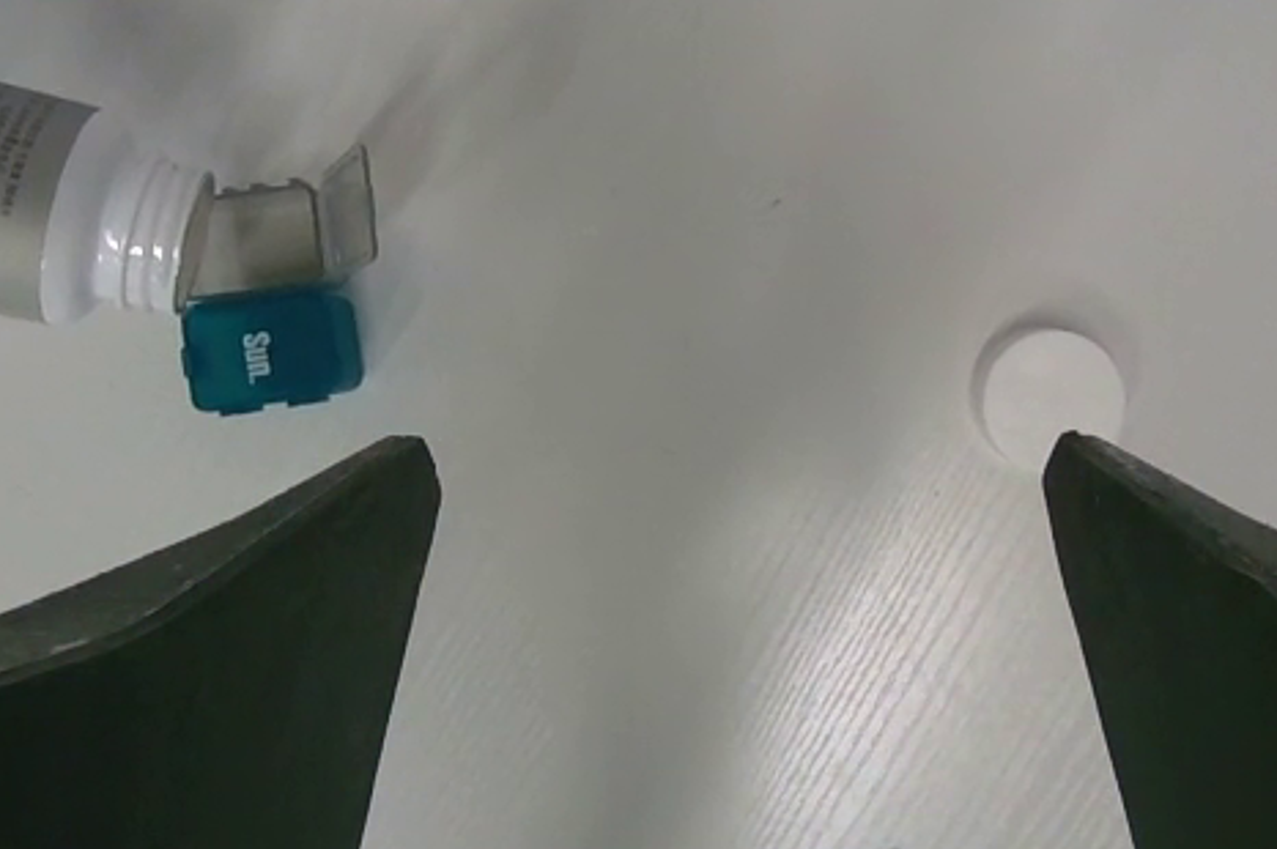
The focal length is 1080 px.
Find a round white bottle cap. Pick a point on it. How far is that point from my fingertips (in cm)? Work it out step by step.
Where the fingertips would meet: at (738, 459), depth ≈ 14.9 cm
Round white bottle cap: at (1050, 384), depth ≈ 29.1 cm
Ahead = object depth − fingertip depth = 29.1 − 14.9 = 14.2 cm
Right of the fingertips ≈ 8.4 cm
Down from the fingertips ≈ -0.4 cm
Distance = √(ahead² + right² + down²) = √(14.2² + 8.4² + (-0.4)²) = 16.5 cm
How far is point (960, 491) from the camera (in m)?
0.29
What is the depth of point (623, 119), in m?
0.30
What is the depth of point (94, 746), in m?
0.07
